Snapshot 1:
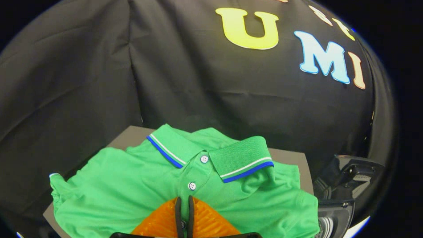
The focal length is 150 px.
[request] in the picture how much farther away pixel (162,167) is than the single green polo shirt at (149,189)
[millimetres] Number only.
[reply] 28
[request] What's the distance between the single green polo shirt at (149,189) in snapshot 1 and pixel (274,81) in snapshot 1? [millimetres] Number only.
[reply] 720
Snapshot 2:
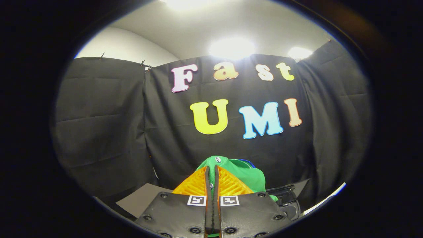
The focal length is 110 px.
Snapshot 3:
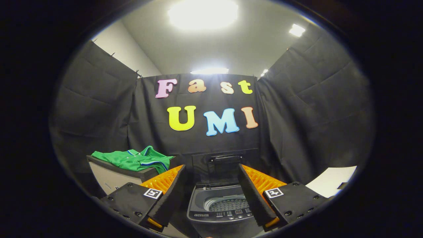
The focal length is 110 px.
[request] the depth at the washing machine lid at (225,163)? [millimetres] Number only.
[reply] 503
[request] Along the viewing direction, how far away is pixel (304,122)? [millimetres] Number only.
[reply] 712
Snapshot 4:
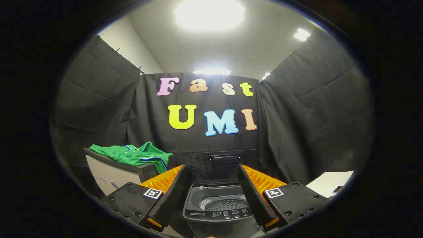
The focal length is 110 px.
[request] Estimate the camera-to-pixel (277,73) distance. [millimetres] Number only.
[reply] 1068
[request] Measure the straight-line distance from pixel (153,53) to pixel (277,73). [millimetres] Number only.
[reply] 1960
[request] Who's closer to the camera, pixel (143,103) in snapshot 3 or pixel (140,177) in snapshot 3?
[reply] pixel (140,177) in snapshot 3
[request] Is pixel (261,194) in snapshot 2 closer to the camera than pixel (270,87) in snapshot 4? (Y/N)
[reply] Y
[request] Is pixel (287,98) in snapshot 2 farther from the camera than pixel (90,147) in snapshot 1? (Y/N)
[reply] Y
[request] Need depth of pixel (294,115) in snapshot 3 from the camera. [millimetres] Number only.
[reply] 840
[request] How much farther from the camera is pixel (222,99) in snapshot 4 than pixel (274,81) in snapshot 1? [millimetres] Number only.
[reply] 590
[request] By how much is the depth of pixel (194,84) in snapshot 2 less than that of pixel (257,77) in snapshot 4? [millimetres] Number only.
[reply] 887
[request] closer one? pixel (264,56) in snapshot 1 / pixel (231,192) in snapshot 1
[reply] pixel (231,192) in snapshot 1
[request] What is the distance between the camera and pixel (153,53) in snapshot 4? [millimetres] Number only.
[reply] 1217
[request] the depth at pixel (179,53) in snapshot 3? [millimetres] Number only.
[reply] 1328
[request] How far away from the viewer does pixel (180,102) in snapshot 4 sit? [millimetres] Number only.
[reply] 1150
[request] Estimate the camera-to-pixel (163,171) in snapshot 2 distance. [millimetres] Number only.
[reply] 827
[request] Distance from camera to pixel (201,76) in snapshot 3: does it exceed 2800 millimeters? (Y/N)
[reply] N
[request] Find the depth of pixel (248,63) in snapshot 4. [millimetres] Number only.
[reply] 1528
